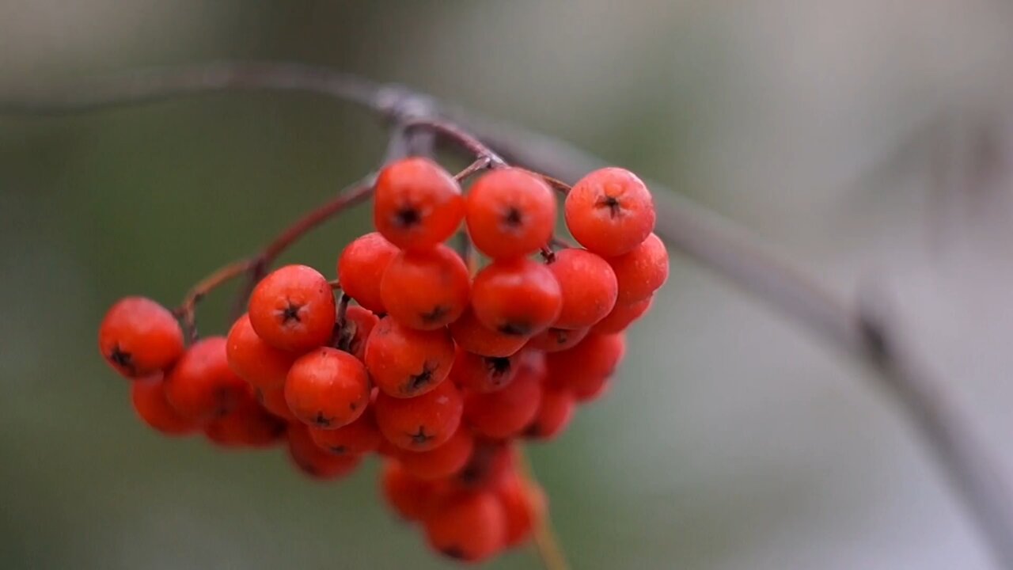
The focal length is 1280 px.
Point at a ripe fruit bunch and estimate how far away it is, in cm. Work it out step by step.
Position in the image: (419, 345)
Opposite edges: (148, 422), (666, 271)
Size in the image = √((666 - 148)² + (422 - 271)²) = 540 px
Real size ≈ 5.5 cm
Distance from the camera = focal length × real size / size in the image = 1280 × 5.5 / 540 = 13.0 cm
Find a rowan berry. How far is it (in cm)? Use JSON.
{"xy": [510, 213], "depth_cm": 11.8}
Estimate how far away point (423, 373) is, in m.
0.126
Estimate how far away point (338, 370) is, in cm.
12.8
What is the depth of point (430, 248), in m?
0.122
